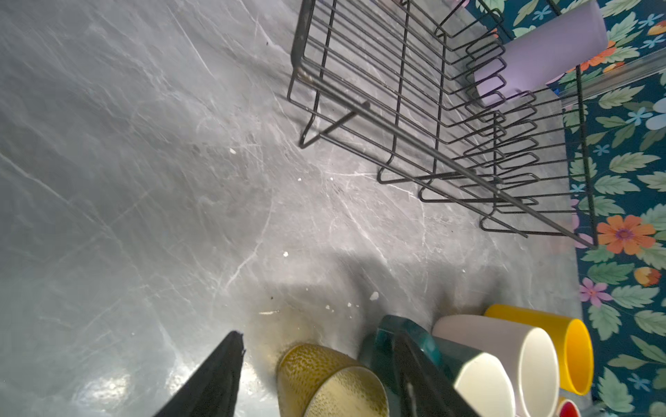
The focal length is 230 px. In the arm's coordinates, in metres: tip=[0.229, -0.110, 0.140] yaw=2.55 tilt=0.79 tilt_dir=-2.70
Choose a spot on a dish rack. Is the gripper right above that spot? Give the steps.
Dish rack: at (385, 64)
Spot straight below the gripper: (248, 299)
Gap right in the picture ~ 0.160 m
Gap up in the picture ~ 0.276 m
Picture right, in the arm's axes = (cos(yaw), sin(yaw)) = (cos(2.55), sin(2.55)) = (-0.830, 0.558)
Picture up, in the arm's axes = (-sin(yaw), cos(yaw)) = (-0.558, -0.830)
Move = gap right * picture right + gap up * picture up = 0.160 * (-0.830, 0.558) + 0.276 * (-0.558, -0.830) = (-0.287, -0.140) m
Target = tip + move = (0.229, -0.110) + (-0.287, -0.140) = (-0.058, -0.250) m
Length of the move = sqrt((-0.287)**2 + (-0.140)**2) = 0.319 m
Lined up (within 0.02 m)? 0.319 >= 0.02, so no
